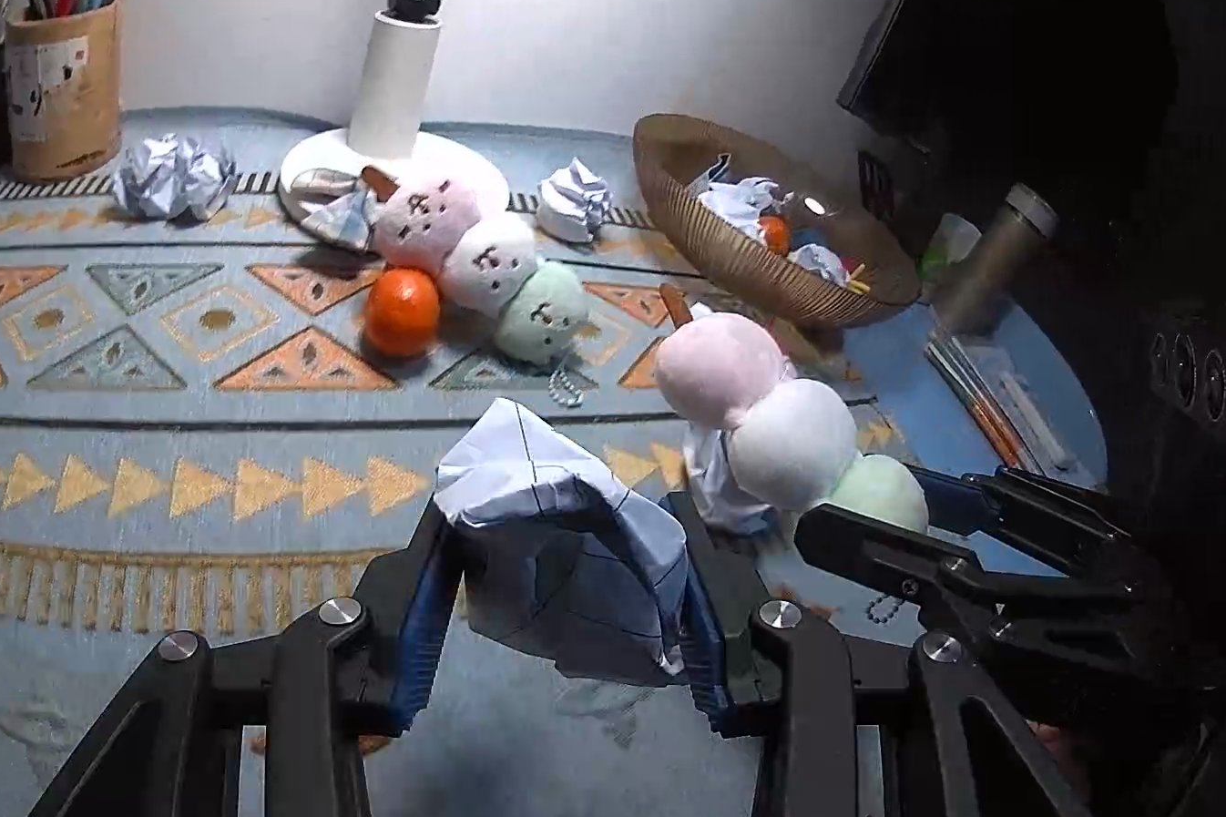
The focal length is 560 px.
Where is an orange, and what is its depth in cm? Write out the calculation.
Position in the image: (404, 311)
Edges: (399, 360), (405, 268)
Span in pixels = sqrt((405 - 399)**2 + (360 - 268)**2) = 92 px
Actual span ~ 4.2 cm
Depth = focal length * actual span / span in pixels = 560 * 4.2 / 92 = 25.6 cm
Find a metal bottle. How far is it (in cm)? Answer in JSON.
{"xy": [992, 254], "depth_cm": 48.2}
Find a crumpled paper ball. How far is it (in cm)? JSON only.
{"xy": [564, 547], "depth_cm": 9.9}
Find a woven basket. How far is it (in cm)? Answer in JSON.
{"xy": [682, 209], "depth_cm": 34.1}
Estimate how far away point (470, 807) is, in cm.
13.2
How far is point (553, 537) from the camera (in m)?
0.098
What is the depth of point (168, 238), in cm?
26.3
